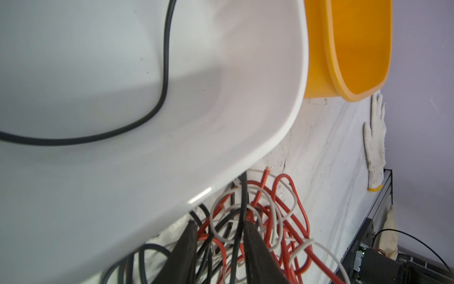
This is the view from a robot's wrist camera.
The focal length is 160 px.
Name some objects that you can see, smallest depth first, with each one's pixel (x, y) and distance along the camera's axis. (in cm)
black cable: [130, 261], 10.0 cm
black cable: [159, 248], 11.2 cm
yellow plastic bin: [350, 41], 20.9 cm
white glove: [374, 134], 36.7 cm

